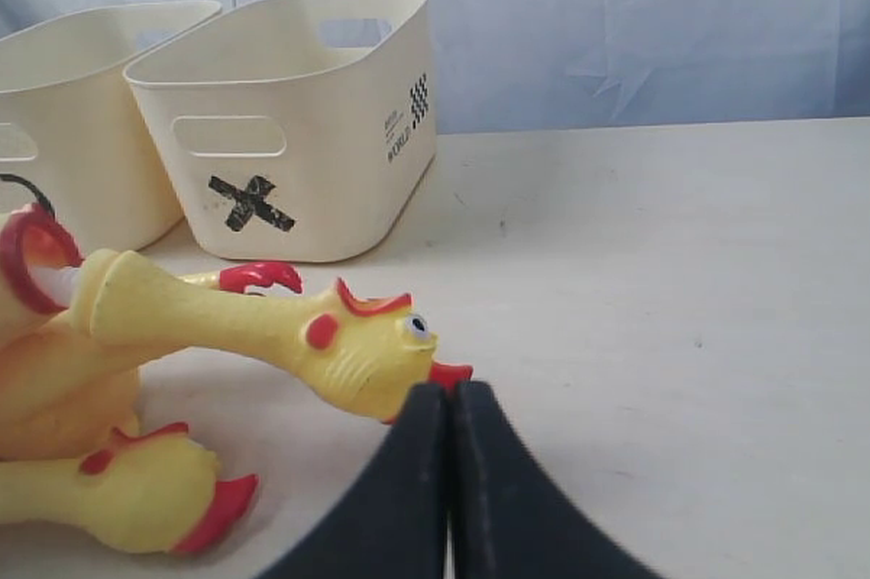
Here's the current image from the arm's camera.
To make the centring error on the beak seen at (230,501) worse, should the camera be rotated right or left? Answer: Right
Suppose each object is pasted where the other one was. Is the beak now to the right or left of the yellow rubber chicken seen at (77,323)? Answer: Left
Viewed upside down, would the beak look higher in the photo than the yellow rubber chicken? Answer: Yes
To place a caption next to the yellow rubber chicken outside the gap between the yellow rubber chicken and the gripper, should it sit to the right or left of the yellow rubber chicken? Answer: Left
